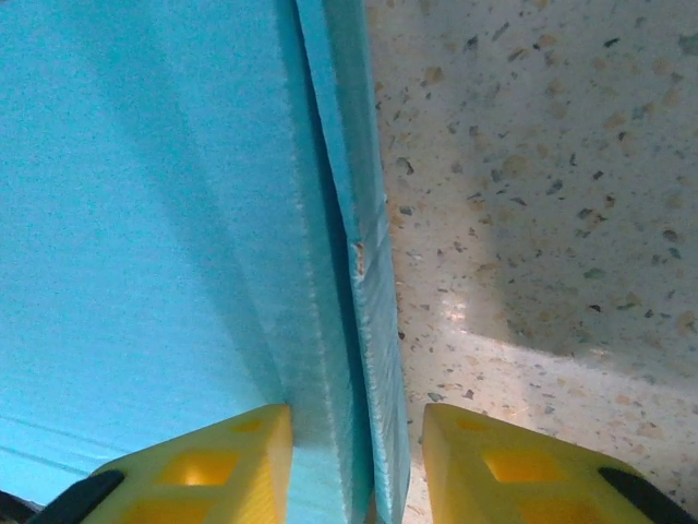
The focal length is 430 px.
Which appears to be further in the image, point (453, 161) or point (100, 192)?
point (100, 192)

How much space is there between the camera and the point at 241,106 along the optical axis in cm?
8.7

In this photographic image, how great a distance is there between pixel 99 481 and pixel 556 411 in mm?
99

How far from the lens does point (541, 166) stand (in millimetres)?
85

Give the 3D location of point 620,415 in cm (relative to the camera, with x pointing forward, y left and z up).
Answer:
(10.0, -6.4, -3.5)

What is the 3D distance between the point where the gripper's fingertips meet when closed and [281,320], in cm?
3.1

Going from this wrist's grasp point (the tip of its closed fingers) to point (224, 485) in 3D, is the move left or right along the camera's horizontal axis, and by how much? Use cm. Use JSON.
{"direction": "left", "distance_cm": 1.9}

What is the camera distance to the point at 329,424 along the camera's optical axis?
112mm

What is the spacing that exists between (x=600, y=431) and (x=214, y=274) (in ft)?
0.340

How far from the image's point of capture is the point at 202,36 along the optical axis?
0.276ft

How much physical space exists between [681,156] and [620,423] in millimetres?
63

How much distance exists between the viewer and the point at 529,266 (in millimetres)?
94

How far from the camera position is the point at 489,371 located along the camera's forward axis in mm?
110

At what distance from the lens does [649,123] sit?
75mm

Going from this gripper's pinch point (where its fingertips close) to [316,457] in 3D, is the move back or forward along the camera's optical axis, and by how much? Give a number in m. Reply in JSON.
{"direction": "forward", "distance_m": 0.027}

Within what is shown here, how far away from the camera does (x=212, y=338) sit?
0.120 meters

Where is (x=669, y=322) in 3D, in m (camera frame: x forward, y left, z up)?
(0.087, -0.066, -0.012)

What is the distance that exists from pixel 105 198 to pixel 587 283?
0.391ft

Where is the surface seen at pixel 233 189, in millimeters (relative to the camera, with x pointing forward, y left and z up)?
(96, 26, 17)

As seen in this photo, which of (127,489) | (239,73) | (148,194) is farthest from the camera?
(148,194)

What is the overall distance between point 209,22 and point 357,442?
106mm

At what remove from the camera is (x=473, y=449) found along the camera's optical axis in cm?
6.9

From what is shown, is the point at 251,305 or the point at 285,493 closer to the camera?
the point at 285,493

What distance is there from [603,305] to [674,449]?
4.0 cm

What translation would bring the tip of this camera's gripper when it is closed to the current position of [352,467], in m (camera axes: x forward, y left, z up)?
(0.025, 0.001, -0.021)

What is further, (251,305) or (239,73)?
(251,305)

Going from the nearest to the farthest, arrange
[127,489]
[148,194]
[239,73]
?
[127,489] < [239,73] < [148,194]
